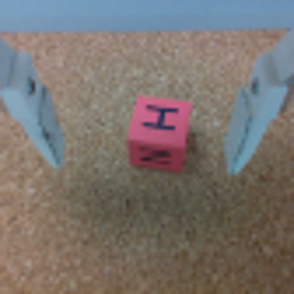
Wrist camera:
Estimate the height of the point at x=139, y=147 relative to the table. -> about 2.6 centimeters
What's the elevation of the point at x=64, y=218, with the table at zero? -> about 0.0 centimeters
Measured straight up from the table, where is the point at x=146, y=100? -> about 3.4 centimeters
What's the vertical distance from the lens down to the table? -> about 22.1 centimeters
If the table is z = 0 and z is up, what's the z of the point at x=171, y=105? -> about 3.4 centimeters
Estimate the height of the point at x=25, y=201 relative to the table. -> about 0.0 centimeters
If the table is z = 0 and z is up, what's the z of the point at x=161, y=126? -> about 3.4 centimeters
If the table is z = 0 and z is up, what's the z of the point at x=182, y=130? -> about 3.4 centimeters
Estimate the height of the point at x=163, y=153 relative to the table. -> about 2.3 centimeters
